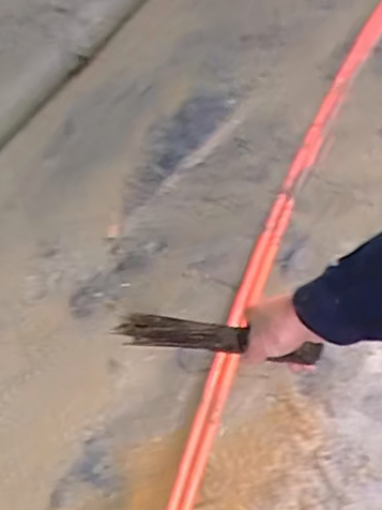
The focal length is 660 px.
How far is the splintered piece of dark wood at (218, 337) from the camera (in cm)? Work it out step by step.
Edge pixels: (117, 326), (322, 351)
Actual span ≈ 24.7 cm
Apparent span = √((322 - 117)² + (351 - 326)²) = 207 px
Depth = focal length · actual span / apparent span = 660 · 24.7 / 207 = 78.8 cm
